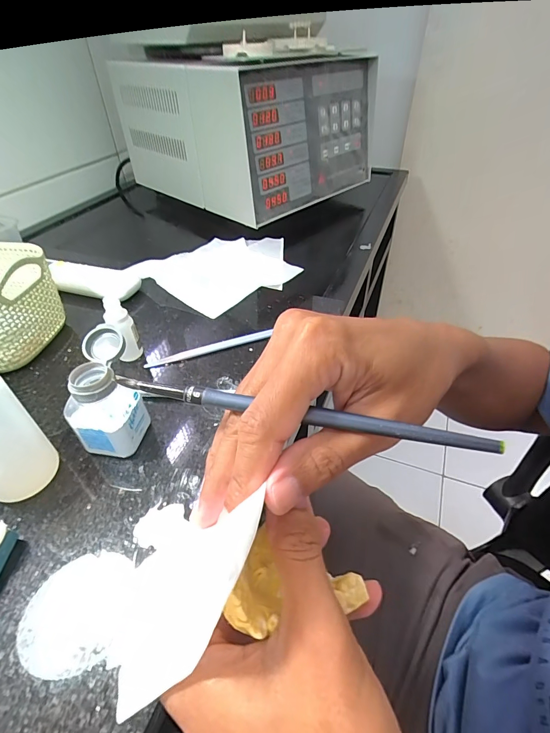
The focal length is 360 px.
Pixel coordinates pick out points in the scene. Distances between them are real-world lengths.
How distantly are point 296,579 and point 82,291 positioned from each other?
421 millimetres

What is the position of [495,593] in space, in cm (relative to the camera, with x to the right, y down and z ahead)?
(23.1, 23.9, 38.3)

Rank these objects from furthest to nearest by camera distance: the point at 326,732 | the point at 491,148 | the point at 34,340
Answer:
the point at 491,148
the point at 34,340
the point at 326,732

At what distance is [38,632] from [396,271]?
3.837ft

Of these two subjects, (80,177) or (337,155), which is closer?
(337,155)

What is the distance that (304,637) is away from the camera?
11.8 cm

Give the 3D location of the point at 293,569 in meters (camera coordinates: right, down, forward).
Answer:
(0.007, 0.075, 0.133)

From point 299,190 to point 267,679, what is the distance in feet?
2.11

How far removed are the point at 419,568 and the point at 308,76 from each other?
27.95 inches

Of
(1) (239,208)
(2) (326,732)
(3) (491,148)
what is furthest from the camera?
(3) (491,148)

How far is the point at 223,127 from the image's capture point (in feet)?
1.60

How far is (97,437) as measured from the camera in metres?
0.26

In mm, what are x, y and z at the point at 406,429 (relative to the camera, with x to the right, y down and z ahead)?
(52, 25, 143)

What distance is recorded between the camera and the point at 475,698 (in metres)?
0.30

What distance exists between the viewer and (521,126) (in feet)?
2.27

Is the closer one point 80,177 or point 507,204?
point 80,177

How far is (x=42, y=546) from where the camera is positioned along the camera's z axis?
0.758ft

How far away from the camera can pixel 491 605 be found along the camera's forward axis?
14.63 inches

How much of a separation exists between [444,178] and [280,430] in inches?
37.25

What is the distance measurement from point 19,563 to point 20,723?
7.9 centimetres

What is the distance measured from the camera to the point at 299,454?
14.3 centimetres

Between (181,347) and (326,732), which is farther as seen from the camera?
(181,347)

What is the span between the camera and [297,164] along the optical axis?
597mm
